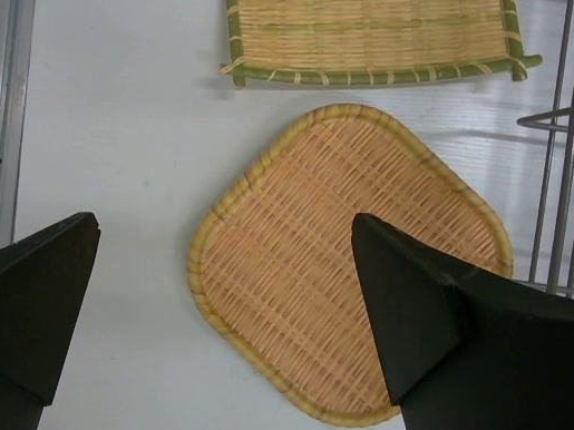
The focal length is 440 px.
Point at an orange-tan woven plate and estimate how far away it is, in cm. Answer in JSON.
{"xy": [274, 285], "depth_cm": 32.3}
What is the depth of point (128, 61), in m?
0.34
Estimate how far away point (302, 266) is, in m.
0.33
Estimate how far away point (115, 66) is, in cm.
33.8
